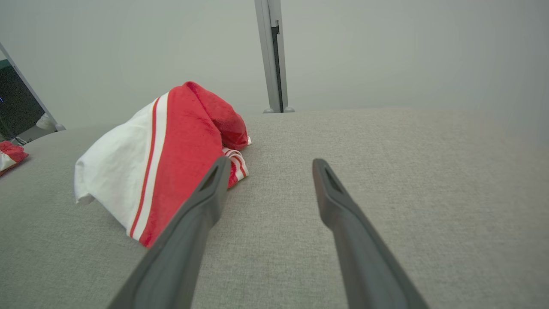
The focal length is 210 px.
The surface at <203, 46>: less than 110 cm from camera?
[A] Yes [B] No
[A] Yes
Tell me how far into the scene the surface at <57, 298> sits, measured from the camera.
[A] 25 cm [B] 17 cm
[B] 17 cm
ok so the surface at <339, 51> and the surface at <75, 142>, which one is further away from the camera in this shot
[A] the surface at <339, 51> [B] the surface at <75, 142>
[A] the surface at <339, 51>
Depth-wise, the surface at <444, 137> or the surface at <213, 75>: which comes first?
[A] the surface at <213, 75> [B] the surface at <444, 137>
[B] the surface at <444, 137>
